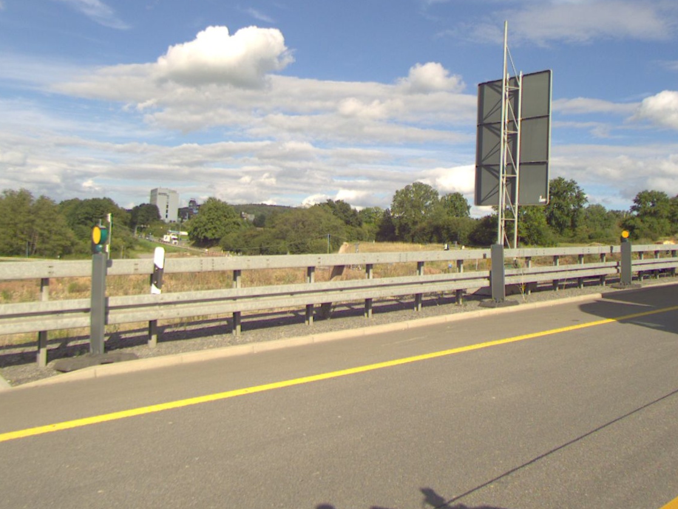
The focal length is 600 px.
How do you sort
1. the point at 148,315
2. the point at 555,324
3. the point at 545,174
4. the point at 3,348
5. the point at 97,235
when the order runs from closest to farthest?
the point at 97,235
the point at 148,315
the point at 555,324
the point at 3,348
the point at 545,174

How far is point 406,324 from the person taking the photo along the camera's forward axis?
962 cm

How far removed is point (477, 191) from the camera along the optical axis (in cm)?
1527

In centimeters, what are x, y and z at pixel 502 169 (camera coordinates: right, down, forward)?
(385, -194, 1427)

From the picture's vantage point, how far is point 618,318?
1074 centimetres

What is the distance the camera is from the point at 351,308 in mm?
11003

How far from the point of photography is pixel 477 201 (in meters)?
15.3

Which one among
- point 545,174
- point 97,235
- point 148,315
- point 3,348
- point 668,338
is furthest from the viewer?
point 545,174

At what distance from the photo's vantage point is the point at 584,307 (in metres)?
12.3

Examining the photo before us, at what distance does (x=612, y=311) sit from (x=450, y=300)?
9.76 ft

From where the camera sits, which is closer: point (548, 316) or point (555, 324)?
point (555, 324)

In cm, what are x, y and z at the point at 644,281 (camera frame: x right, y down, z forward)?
(871, 73, 1747)

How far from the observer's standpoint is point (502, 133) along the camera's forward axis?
14655 mm

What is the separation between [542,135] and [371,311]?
21.4 feet

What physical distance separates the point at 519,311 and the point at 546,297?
6.22 feet

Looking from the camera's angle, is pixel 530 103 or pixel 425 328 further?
pixel 530 103

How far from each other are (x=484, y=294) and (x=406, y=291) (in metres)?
3.83

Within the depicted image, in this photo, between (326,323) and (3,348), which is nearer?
(326,323)

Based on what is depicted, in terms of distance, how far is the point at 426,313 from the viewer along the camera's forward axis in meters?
10.8

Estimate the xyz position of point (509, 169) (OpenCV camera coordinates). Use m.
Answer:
(4.12, -1.99, 14.64)

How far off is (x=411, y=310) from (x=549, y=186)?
513 centimetres

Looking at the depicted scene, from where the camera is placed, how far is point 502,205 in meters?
14.1

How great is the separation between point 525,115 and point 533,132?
0.45 metres
